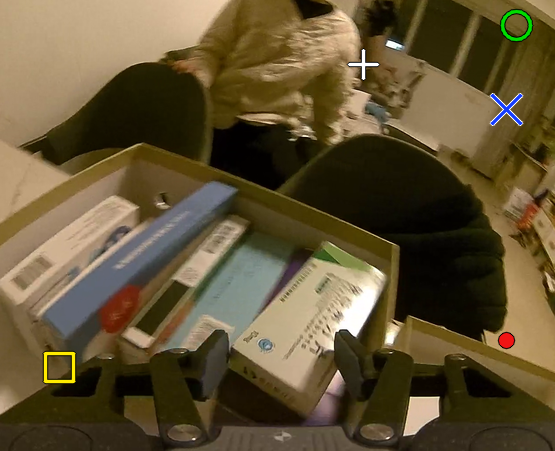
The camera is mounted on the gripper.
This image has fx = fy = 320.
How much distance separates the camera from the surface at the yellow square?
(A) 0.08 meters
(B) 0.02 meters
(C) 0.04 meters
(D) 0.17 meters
D
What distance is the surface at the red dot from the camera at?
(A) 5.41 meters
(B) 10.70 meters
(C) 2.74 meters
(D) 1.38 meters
D
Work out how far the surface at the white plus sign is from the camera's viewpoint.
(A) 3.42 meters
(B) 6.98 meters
A
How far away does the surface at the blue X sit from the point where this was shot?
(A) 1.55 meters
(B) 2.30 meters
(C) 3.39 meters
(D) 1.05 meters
C
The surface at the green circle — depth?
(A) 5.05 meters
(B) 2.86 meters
B
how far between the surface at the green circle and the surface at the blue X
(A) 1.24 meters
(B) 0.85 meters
A
